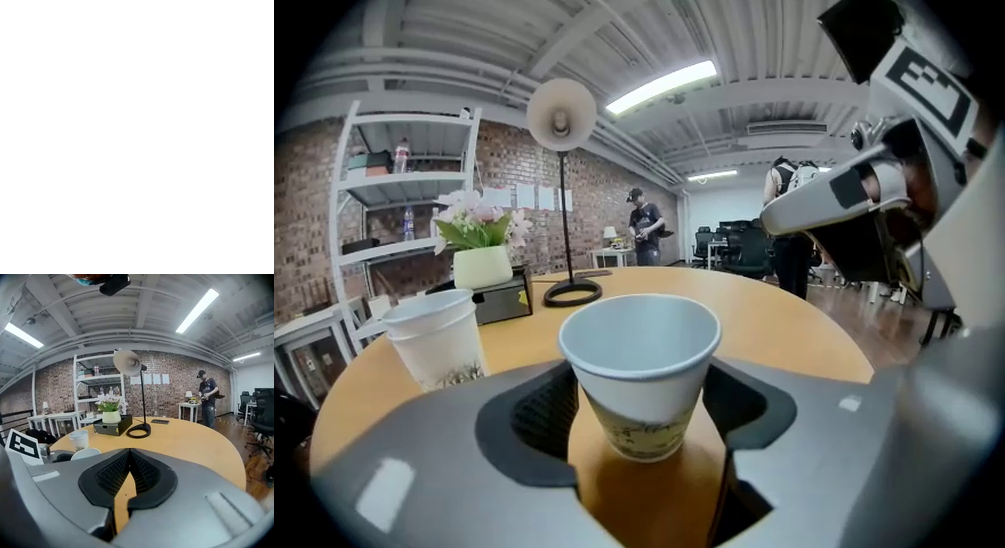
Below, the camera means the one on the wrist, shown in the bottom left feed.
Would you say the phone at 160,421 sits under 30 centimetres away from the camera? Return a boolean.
false
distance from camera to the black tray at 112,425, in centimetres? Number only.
45.7
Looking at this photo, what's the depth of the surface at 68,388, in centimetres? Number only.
174.1
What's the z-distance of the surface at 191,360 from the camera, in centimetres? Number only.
224.8
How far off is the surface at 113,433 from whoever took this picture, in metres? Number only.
0.462
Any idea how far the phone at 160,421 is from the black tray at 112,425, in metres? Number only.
0.430
